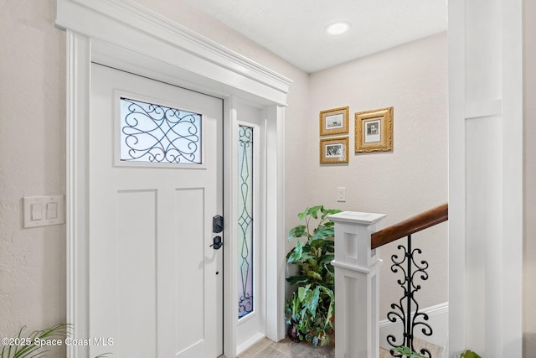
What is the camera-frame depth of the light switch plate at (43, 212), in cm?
104.3
